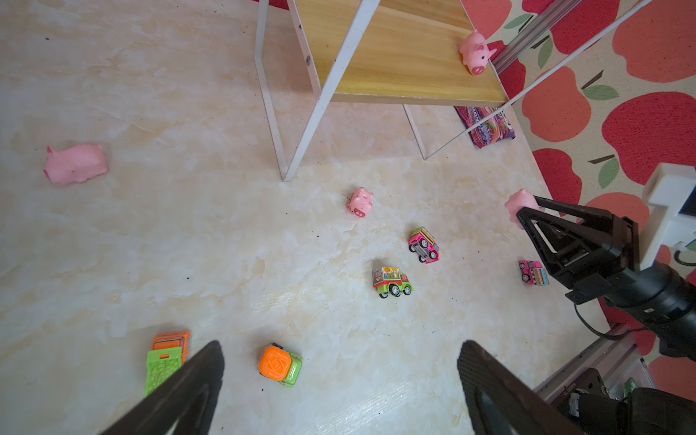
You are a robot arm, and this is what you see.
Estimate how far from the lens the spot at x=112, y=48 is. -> Approx. 309 mm.
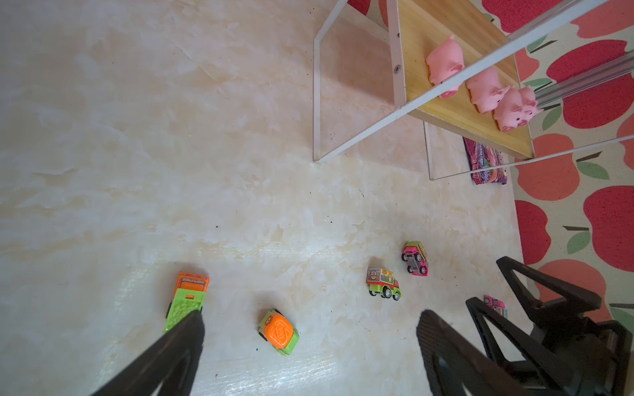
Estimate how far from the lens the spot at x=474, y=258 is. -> Approx. 502 mm.
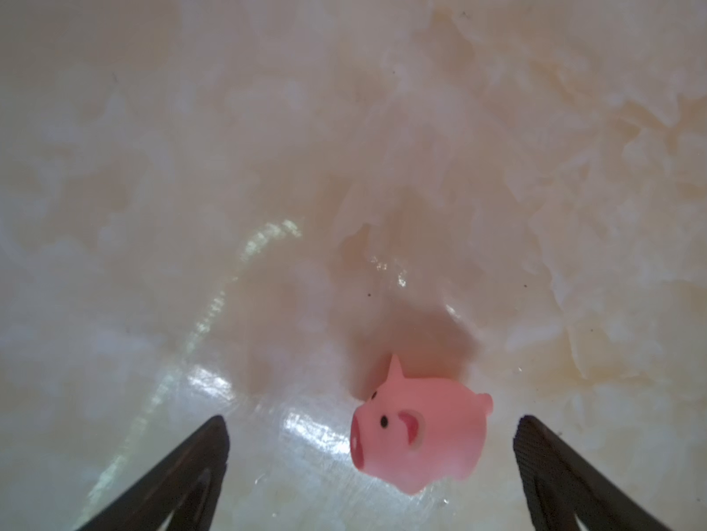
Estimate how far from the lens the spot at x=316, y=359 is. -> Approx. 112 mm.
